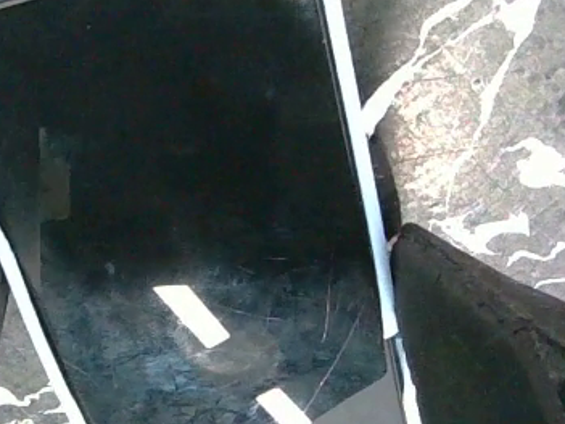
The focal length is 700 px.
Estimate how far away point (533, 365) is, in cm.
8.3
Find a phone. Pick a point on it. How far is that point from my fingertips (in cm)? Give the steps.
Where the fingertips would meet: pixel (196, 240), depth ≈ 14.9 cm
Phone: pixel (137, 68), depth ≈ 12.9 cm
Ahead = object depth − fingertip depth = 12.9 − 14.9 = -2.0 cm
Right of the fingertips ≈ -1.1 cm
Down from the fingertips ≈ -3.4 cm
Total distance = √(ahead² + right² + down²) = √((-2.0)² + (-1.1)² + (-3.4)²) = 4.1 cm
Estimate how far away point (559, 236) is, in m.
0.15
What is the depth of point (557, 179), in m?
0.15
